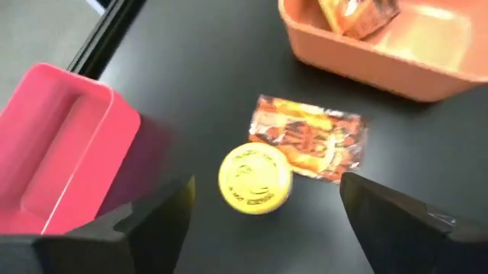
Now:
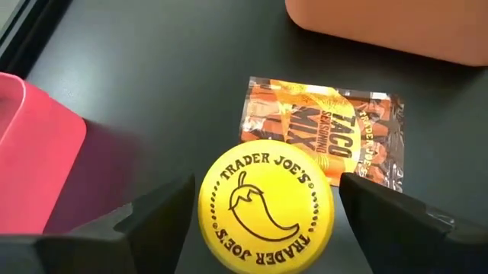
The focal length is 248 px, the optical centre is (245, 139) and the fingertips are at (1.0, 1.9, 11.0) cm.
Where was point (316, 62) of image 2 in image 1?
[310, 87]
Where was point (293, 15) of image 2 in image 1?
[295, 53]
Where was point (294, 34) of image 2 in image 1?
[296, 64]
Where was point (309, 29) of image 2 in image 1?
[307, 63]
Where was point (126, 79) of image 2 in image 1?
[169, 84]
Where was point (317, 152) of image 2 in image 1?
[301, 153]
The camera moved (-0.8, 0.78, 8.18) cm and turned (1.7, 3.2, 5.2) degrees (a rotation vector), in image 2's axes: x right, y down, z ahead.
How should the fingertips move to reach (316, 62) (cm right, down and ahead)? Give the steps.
Match in image 1: (310, 87)
Lens distortion: small
With the camera's turn undone = (310, 87) rotated by (-1.7, -3.2, -5.2) degrees = (291, 90)
Disparity in y = 90 − 62 = 28 px
Pixels from centre = 90 − 139 = -49 px
Depth = (focal length × move down − pixels from centre × move ahead) ÷ disparity = (248 × 0.78 − (-49) × 8.18) ÷ 28 = (193.44 − (-400.82)) ÷ 28 = 594.26 ÷ 28 = 21.2 cm
Right of the camera = (x − centre x) × depth ÷ focal length = (316 − 245) × 21.2 ÷ 248 = 6.1 cm
Down from the camera = (y − centre y) × depth ÷ focal length = (62 − 139) × 21.2 ÷ 248 = -6.6 cm
From the fingertips = (right, down, depth) − fingertips = (6.1, -6.6, 21.2) − (1.0, 1.9, 11.0) = (5.1, -8.5, 10.2) cm
Would the fingertips close on that exact spot? no
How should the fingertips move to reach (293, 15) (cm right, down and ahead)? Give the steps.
Match in image 1: (295, 53)
Lens distortion: small
With the camera's turn undone = (295, 53) rotated by (-1.7, -3.2, -5.2) degrees = (273, 58)
Disparity in y = 58 − 15 = 43 px
Pixels from centre = 58 − 139 = -81 px
Depth = (focal length × move down − pixels from centre × move ahead) ÷ disparity = (248 × 0.78 − (-81) × 8.18) ÷ 43 = (193.44 − (-662.58)) ÷ 43 = 856.02 ÷ 43 = 19.9 cm
Right of the camera = (x − centre x) × depth ÷ focal length = (293 − 245) × 19.9 ÷ 248 = 3.9 cm
Down from the camera = (y − centre y) × depth ÷ focal length = (15 − 139) × 19.9 ÷ 248 = -9.9 cm
From the fingertips = (right, down, depth) − fingertips = (3.9, -9.9, 19.9) − (1.0, 1.9, 11.0) = (2.9, -11.8, 8.9) cm
Would the fingertips close on that exact spot? no
